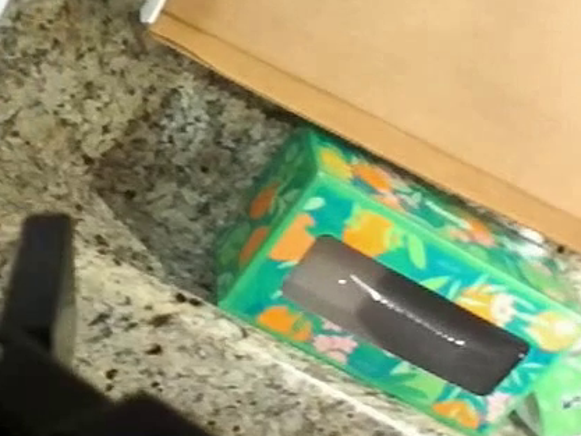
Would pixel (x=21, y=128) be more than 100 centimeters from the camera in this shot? no
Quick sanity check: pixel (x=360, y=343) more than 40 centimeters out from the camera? yes
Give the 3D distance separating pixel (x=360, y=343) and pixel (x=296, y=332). 4.5 centimeters
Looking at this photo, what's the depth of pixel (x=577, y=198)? 77.8 centimeters
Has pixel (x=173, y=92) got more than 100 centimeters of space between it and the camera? no
